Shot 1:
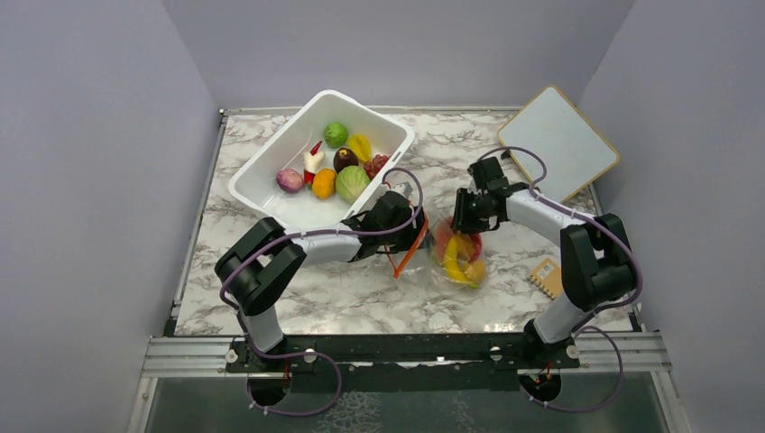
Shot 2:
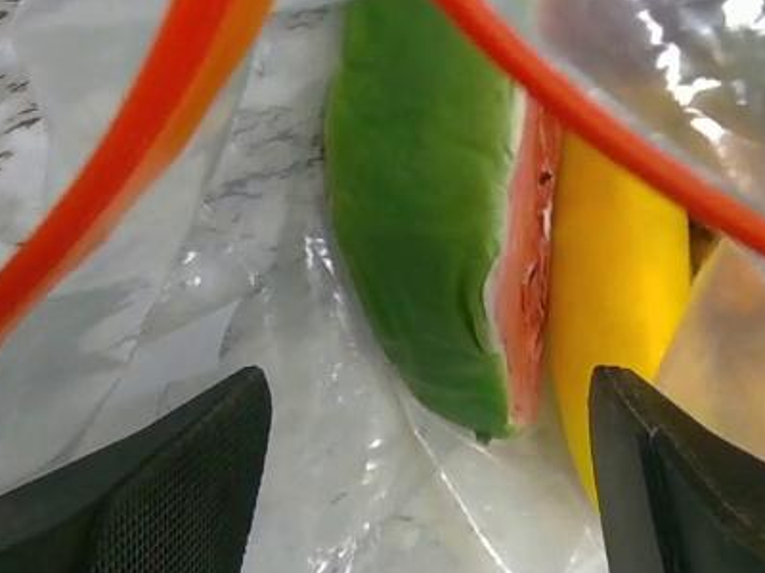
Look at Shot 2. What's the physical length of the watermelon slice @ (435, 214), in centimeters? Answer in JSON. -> {"value_cm": 8.1}
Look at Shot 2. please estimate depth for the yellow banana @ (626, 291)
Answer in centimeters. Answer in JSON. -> {"value_cm": 20.1}
